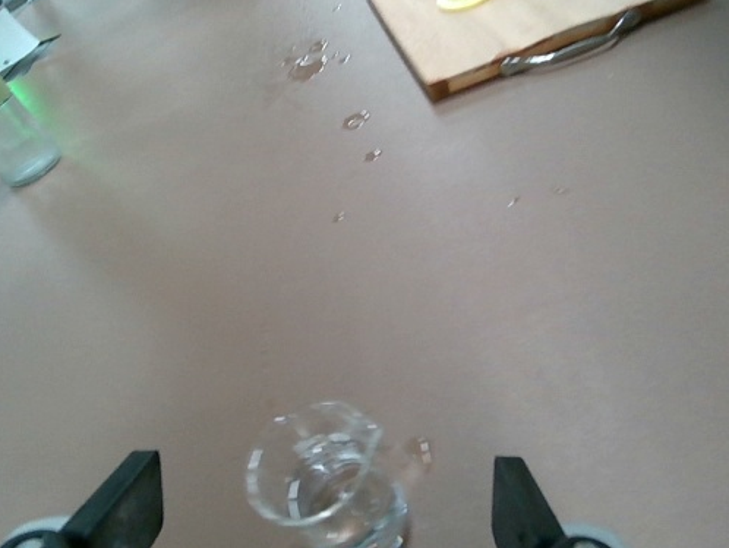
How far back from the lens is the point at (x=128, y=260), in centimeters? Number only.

45.4

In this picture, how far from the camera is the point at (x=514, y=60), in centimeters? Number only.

45.2

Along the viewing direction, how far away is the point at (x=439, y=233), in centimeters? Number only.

35.4

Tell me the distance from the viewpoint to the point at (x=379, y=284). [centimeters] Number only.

34.0

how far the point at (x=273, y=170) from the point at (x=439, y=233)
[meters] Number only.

0.185

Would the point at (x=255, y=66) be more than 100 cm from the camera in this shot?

nope

